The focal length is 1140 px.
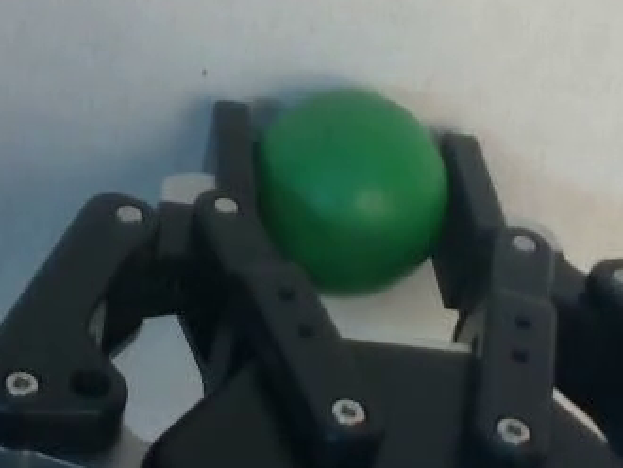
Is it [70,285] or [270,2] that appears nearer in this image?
[70,285]

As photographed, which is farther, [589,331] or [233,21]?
[233,21]

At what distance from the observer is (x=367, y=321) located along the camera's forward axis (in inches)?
11.48

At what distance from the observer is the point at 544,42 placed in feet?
0.819

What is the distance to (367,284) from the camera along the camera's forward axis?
0.228 metres

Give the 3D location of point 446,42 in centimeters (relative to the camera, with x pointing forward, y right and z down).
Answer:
(24.9, 2.8, -4.0)

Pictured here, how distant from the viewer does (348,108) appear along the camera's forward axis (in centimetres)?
23.1

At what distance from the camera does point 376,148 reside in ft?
0.731

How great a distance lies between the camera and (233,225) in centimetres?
18.9

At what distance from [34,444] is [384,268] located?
0.092 meters

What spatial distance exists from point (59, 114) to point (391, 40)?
0.244ft

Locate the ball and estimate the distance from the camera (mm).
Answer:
(348, 189), 219 mm

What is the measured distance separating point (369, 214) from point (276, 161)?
0.021m

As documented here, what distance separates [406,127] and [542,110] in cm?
4.3

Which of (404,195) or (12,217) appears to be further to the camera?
(12,217)

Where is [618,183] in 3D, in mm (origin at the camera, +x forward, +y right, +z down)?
(271, 69, -11)

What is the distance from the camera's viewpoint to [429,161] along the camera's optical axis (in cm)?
22.9

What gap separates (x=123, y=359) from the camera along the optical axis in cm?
29.8
